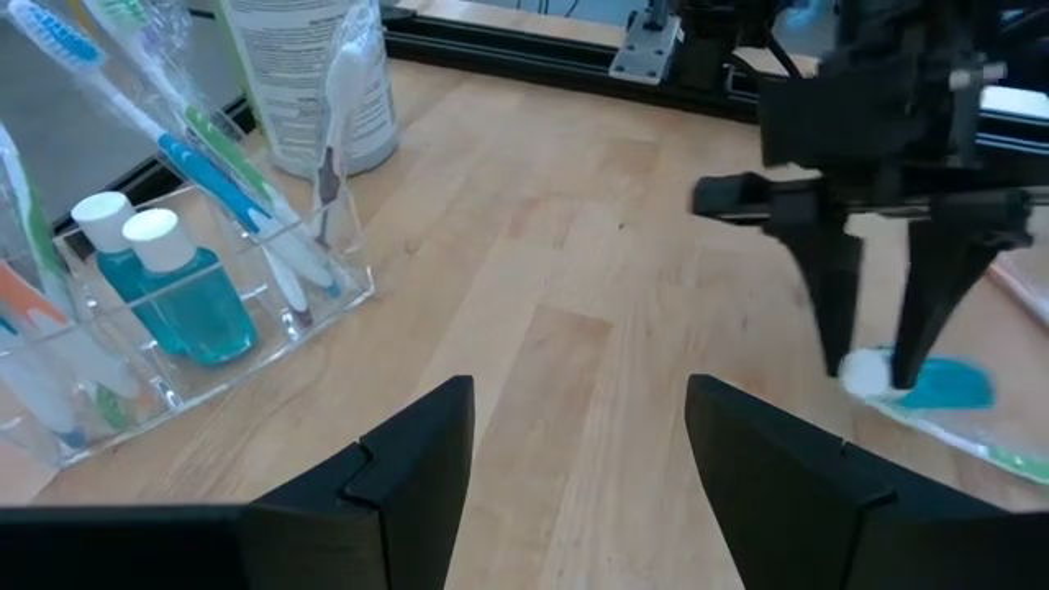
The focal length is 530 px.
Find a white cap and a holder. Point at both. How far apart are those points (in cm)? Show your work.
White cap: pixel (161, 243), depth ≈ 23.1 cm
Holder: pixel (176, 382), depth ≈ 28.1 cm
Gap across the image ≈ 7.4 cm
Depth gap = 28.1 − 23.1 = 5.0 cm
Total distance = √(gap across the image² + depth gap²) = √(7.4² + 5.0²) = 8.9 cm
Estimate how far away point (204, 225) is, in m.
0.375
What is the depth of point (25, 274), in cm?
23.1
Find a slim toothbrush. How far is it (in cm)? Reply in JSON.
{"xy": [59, 40], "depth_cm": 21.3}
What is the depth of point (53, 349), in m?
0.211
